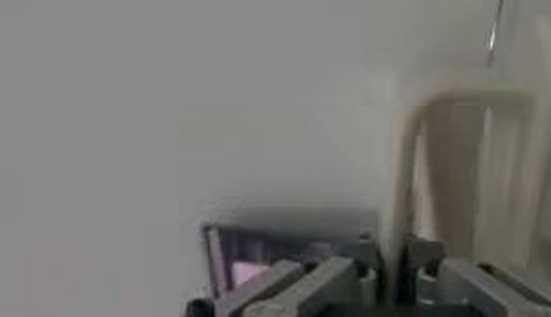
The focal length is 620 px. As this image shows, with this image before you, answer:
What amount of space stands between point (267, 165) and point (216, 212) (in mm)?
108

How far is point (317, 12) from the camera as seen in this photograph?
0.615m

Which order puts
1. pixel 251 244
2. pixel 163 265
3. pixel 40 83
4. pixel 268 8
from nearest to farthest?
pixel 268 8 < pixel 40 83 < pixel 251 244 < pixel 163 265

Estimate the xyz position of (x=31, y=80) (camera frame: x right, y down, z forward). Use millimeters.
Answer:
(-263, -88, 715)

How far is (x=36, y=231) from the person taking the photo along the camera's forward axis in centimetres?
88.5

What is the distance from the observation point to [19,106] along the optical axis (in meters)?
0.742

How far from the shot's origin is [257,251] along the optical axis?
787 millimetres

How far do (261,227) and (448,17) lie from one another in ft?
1.246

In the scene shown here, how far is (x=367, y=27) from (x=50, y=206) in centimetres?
48.4

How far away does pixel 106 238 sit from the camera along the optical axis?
88.1 cm

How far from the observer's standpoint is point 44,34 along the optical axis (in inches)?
26.53

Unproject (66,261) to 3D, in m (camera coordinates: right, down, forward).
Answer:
(-0.277, 0.136, 0.906)

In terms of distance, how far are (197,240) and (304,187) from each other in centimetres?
17.4

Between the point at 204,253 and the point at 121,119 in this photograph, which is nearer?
the point at 121,119

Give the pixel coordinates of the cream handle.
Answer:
[489, 151]

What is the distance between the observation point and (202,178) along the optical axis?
804 millimetres

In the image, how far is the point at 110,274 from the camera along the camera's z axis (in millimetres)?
910
